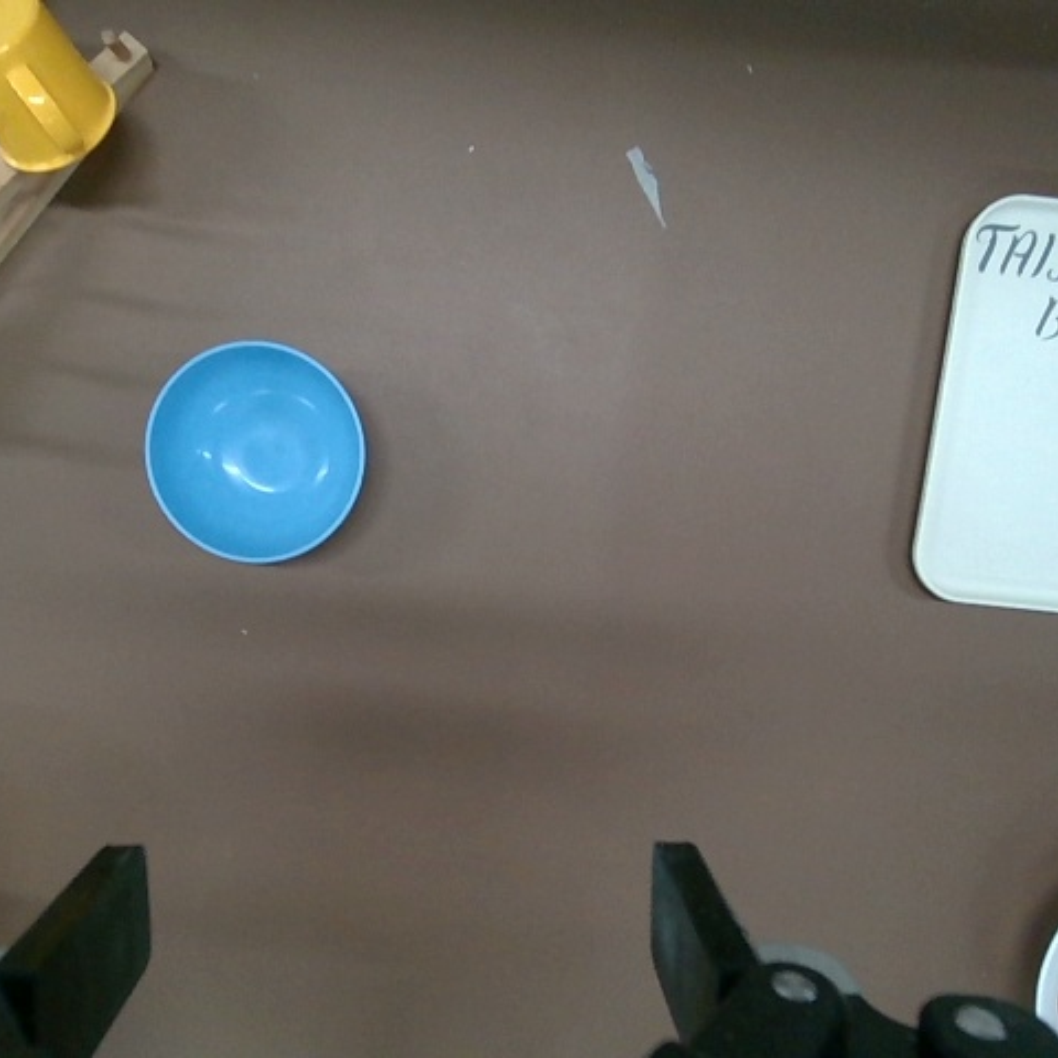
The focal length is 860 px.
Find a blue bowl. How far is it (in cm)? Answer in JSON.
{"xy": [256, 441], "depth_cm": 55.3}
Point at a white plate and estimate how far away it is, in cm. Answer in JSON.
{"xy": [1039, 474], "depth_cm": 56.4}
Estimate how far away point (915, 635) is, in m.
0.579
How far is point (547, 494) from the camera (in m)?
0.572
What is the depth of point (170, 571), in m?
0.581
